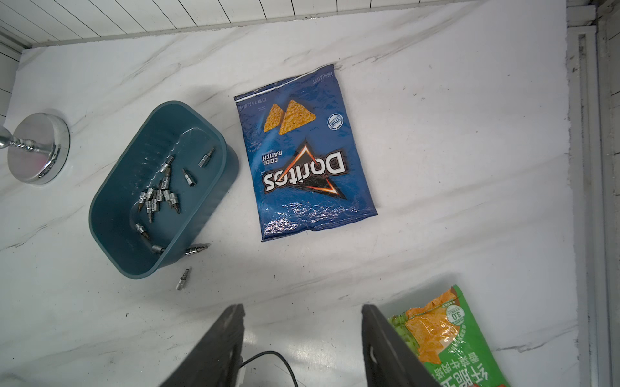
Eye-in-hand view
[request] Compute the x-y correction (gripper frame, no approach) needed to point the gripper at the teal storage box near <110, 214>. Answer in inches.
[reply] Go 13.0 inches to the left and 4.2 inches down.
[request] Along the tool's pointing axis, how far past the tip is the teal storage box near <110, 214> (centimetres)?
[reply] 25.0 centimetres along the approach axis.
